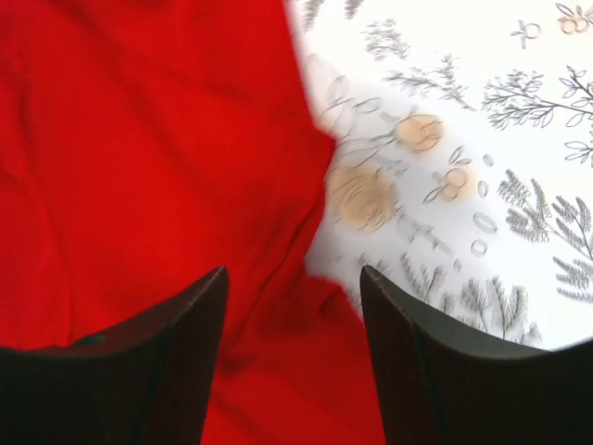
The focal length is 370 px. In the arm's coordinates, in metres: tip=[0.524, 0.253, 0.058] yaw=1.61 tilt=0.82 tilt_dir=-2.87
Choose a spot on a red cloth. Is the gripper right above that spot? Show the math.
Red cloth: pixel (165, 157)
Where the gripper would land: (308, 261)
Gap right in the picture ≈ -0.078 m
Gap up in the picture ≈ 0.051 m
Picture right, in the arm's axes = (cos(yaw), sin(yaw)) = (cos(1.61), sin(1.61)) = (-0.039, 0.999)
Picture up, in the arm's axes = (-sin(yaw), cos(yaw)) = (-0.999, -0.039)
Move = gap right × picture right + gap up × picture up = -0.078 × (-0.039, 0.999) + 0.051 × (-0.999, -0.039) = (-0.048, -0.080) m
New position = tip + move = (0.524, 0.253) + (-0.048, -0.080) = (0.476, 0.173) m
Length of the move = √((-0.048)² + (-0.080)²) = 0.093 m
Lined up (within 0.02 m)? 0.093 ≥ 0.02, so no
